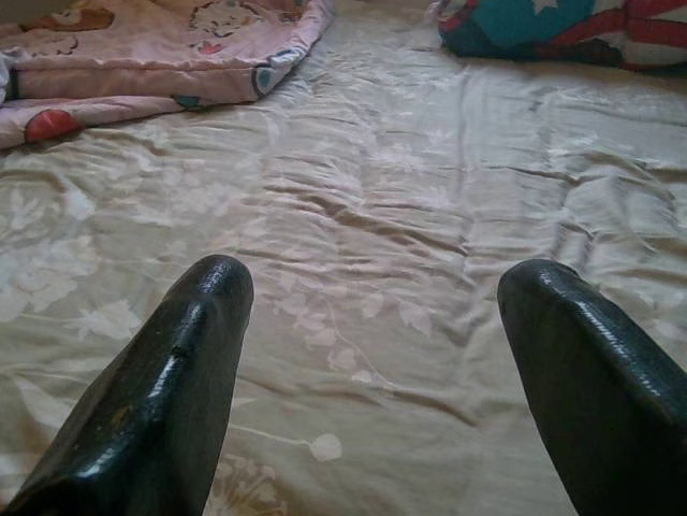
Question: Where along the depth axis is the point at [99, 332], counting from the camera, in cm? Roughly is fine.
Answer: 34 cm

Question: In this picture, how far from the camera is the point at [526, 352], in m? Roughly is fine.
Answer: 0.09 m

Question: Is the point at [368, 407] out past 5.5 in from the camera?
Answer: yes

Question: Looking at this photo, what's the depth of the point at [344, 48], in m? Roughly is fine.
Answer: 0.92 m

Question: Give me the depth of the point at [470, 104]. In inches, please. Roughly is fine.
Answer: 29 in

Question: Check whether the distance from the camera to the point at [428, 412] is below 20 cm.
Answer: no

